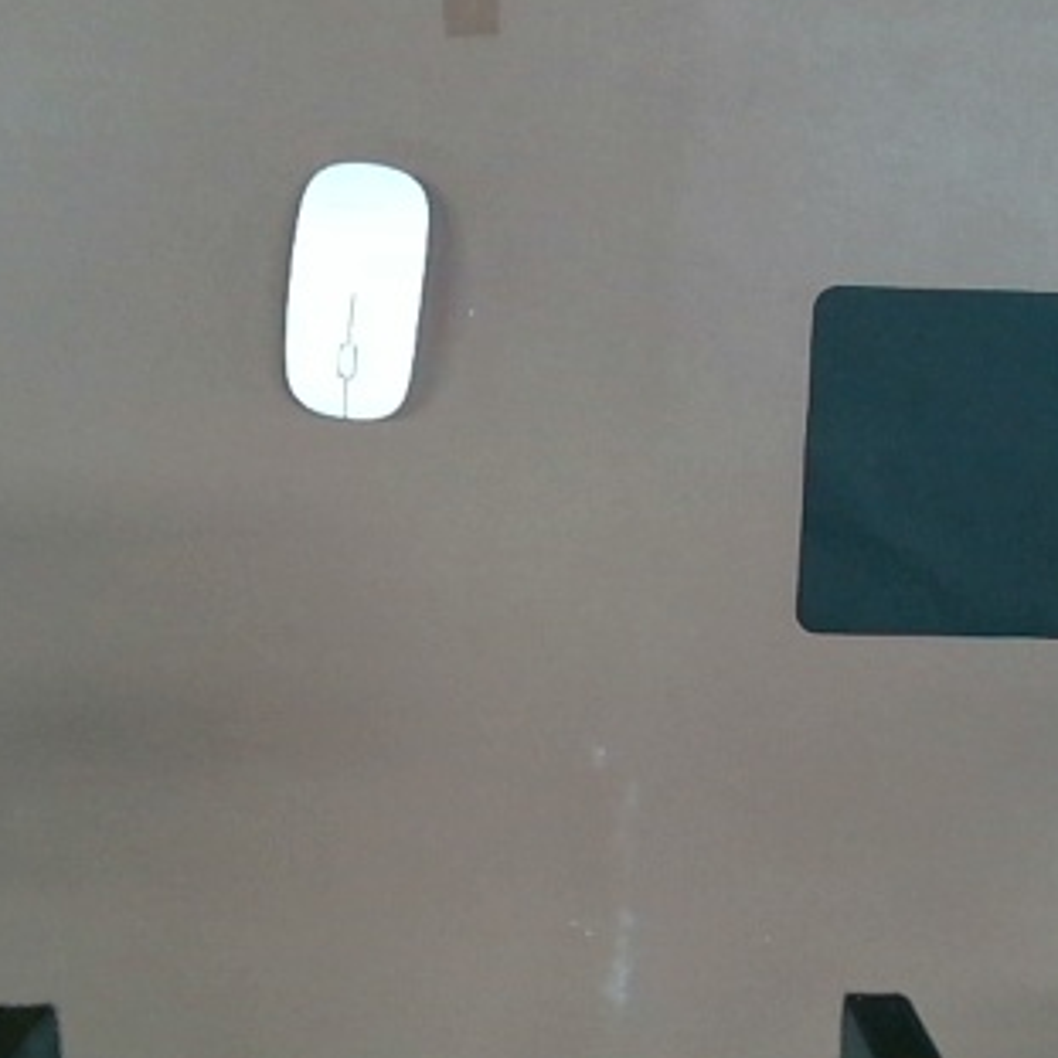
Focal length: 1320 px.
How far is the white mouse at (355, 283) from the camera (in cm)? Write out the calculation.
Physical span ~ 11.1 cm
Endpoints: (340, 415), (370, 165)
Span in the image = sqrt((370 - 340)**2 + (415 - 165)**2) = 252 px
Depth = focal length * physical span / span in the image = 1320 * 11.1 / 252 = 58.1 cm
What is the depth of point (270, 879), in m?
0.646
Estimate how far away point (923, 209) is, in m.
0.589
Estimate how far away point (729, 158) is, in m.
0.585
